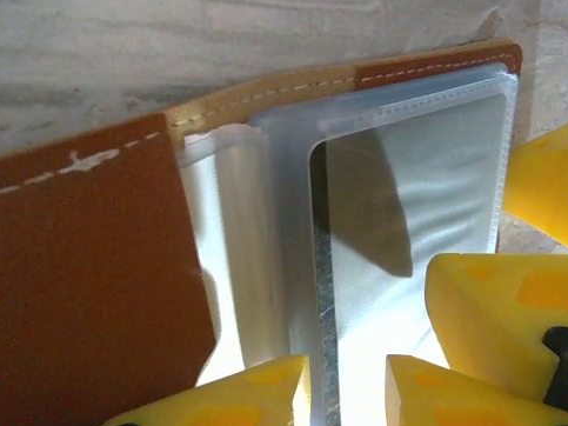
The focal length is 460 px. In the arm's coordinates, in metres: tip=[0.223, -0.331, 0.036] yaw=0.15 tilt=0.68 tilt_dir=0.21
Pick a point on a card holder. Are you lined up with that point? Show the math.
Card holder: pixel (77, 277)
Going straight down, the gripper lands at: (326, 361)
Offset right in the image ≈ -0.040 m
Offset up in the image ≈ 0.036 m
Image right, in the arm's axes = (cos(yaw), sin(yaw)) = (cos(0.15), sin(0.15)) = (0.989, 0.149)
Image up, in the arm's axes = (-sin(yaw), cos(yaw)) = (-0.149, 0.989)
Move = offset right * image right + offset up * image up = -0.040 * (0.989, 0.149) + 0.036 * (-0.149, 0.989) = (-0.045, 0.030) m
Target = tip + move = (0.223, -0.331) + (-0.045, 0.030) = (0.178, -0.301) m
Distance to move = sqrt((-0.045)^2 + 0.030^2) = 0.054 m
Lined up (within 0.02 m)? 0.054 >= 0.02, so no
